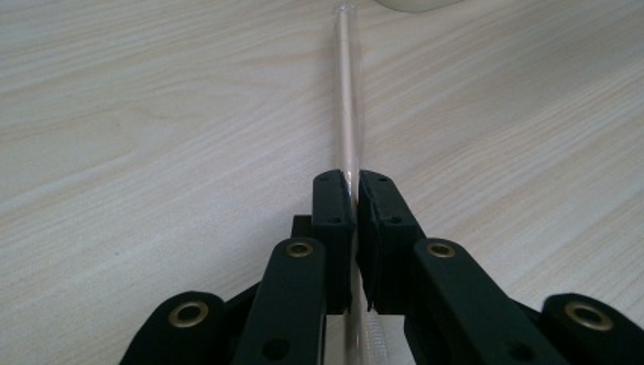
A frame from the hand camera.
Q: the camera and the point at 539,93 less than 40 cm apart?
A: Yes.
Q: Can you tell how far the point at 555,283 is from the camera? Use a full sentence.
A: Seen from the camera, the point at 555,283 lies at a depth of 12.2 cm.
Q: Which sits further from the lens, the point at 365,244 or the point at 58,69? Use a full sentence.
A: Of the pair the point at 58,69 and the point at 365,244, the one farther out is the point at 58,69.
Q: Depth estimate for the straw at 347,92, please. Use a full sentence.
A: The camera sees the straw at 347,92 at a depth of 15.1 cm.
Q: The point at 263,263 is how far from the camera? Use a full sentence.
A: The z-distance from the camera to the point at 263,263 is 11.9 cm.
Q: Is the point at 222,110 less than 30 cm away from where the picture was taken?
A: Yes.
